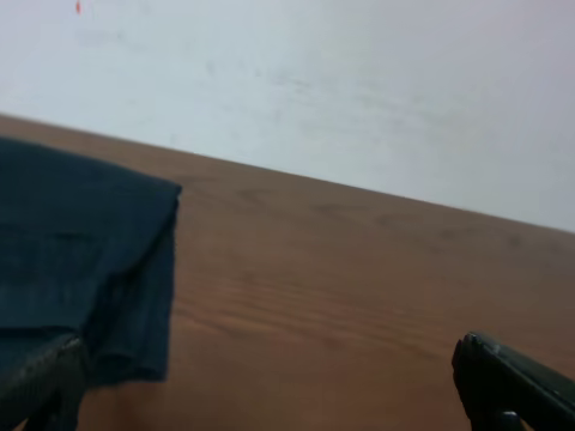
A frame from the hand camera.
Input: Which is closer: pixel (446,49), pixel (125,412)?
Output: Pixel (125,412)
Input: Which is closer: pixel (310,73), pixel (554,368)?
Output: Pixel (554,368)
Input: Which is closer: pixel (388,149), pixel (235,35)?
Output: Pixel (235,35)
Input: Report the depth value at pixel (368,42).
Output: 540 mm
